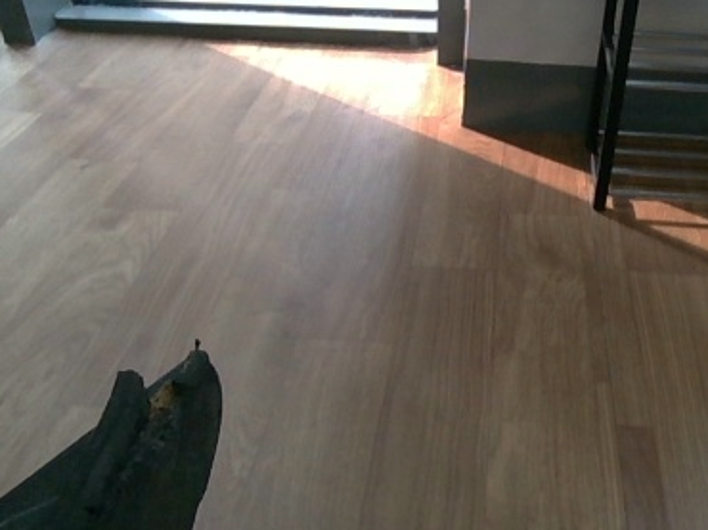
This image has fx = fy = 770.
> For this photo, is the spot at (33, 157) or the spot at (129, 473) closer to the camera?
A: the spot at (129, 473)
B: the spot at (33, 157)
A
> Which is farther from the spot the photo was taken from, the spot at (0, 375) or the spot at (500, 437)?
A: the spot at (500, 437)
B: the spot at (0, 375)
B
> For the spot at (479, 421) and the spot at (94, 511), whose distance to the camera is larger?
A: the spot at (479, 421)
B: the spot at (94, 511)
A
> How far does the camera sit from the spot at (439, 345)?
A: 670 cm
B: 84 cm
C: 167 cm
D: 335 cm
B
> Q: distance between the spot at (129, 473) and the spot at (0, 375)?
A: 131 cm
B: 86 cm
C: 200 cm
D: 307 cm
B
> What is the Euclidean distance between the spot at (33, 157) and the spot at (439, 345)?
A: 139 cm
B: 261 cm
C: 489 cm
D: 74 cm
D
